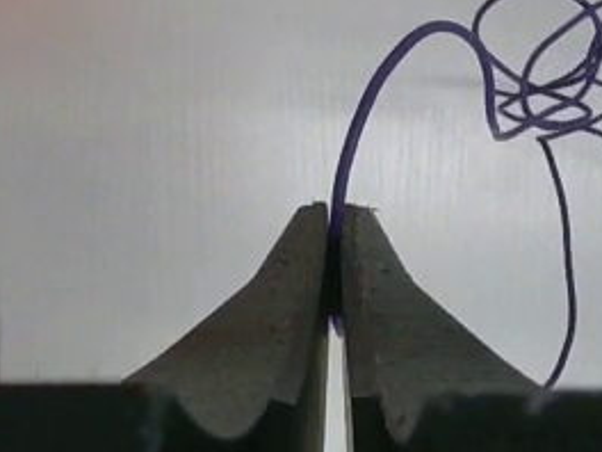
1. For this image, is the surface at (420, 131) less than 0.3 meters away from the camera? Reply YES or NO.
NO
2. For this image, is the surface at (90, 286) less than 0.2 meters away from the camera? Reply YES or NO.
NO
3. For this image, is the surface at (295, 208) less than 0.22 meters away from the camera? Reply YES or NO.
NO
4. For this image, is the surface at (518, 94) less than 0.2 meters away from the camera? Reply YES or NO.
NO
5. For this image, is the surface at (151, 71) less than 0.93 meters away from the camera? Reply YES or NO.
YES
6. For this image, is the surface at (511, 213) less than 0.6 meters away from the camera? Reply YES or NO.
YES
